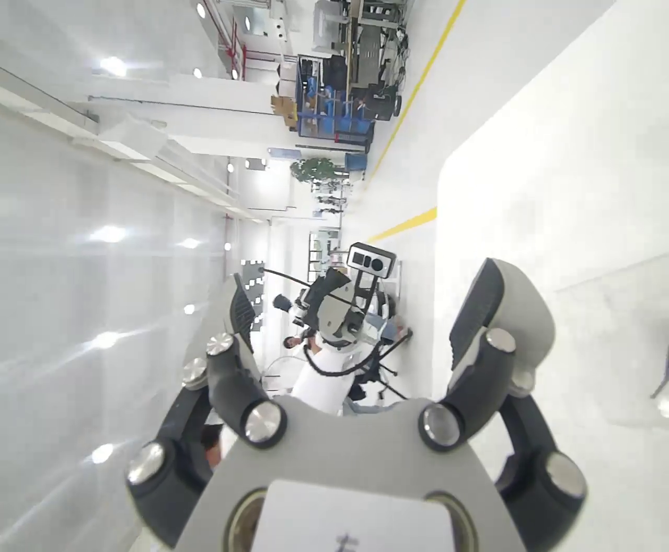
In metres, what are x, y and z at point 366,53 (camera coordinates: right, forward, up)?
(0.170, 3.343, 2.932)

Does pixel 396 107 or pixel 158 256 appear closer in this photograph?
pixel 396 107

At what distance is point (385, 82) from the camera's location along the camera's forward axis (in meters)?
3.631

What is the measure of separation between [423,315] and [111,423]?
5313mm

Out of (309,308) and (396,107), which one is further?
(396,107)

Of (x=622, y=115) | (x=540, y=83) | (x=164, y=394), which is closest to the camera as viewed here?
(x=622, y=115)

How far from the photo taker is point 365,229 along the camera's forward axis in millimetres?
5173

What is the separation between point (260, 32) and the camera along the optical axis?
5.184 meters

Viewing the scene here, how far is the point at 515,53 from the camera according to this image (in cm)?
122.4

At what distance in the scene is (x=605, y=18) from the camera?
206 mm

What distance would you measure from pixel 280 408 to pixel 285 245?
763.5 centimetres

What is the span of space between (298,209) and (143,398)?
17.998 feet

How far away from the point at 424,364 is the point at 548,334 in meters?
2.312

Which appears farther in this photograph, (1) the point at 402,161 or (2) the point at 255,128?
(2) the point at 255,128

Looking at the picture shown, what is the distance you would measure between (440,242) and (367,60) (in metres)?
4.044

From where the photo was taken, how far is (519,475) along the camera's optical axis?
2.39 inches

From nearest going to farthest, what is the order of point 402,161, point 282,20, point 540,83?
point 540,83 < point 402,161 < point 282,20

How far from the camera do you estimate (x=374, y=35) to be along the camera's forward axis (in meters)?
3.255

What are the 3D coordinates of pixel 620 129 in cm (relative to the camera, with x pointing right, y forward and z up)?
(21.8, 19.0, 10.5)

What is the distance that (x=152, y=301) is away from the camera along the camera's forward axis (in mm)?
4681

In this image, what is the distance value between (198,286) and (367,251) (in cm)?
684.8

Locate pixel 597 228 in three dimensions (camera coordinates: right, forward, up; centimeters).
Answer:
(21.1, 20.2, 2.5)

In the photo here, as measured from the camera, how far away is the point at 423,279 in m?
2.203
